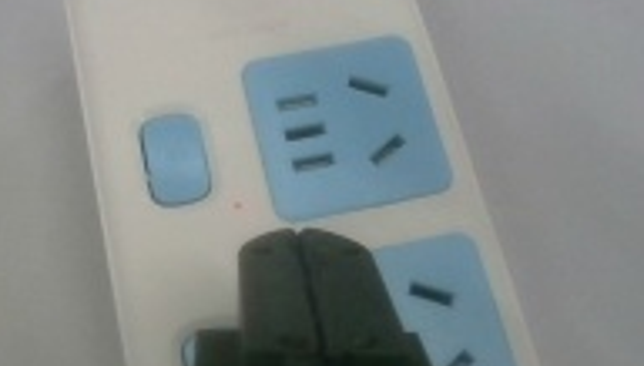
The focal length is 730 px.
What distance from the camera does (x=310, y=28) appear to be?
0.15m

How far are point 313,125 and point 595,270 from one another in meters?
0.07

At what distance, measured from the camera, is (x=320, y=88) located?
14.4cm

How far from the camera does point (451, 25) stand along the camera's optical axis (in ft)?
0.62

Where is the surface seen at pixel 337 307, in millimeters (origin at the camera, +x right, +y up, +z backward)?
(2, -14, -85)

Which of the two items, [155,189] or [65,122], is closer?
[155,189]

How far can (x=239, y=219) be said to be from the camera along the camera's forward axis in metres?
0.13

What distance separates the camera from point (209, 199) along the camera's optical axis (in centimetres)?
13.3

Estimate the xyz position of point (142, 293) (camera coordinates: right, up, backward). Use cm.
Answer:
(-3.2, -2.0, -12.5)

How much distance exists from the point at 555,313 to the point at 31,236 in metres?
0.12

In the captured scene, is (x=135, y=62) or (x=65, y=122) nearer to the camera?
(x=135, y=62)

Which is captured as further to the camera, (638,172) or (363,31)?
(638,172)

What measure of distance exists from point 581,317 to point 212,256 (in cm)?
8.6

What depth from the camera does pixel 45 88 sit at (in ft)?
0.55

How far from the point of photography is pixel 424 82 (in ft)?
0.48

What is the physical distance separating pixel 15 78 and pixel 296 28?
0.07 metres

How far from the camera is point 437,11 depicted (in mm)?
190

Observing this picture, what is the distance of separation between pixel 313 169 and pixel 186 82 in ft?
0.10

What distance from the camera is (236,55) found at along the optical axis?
14.5cm

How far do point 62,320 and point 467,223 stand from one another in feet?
0.28

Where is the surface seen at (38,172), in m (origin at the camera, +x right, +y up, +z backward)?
(-0.065, 0.002, -0.161)
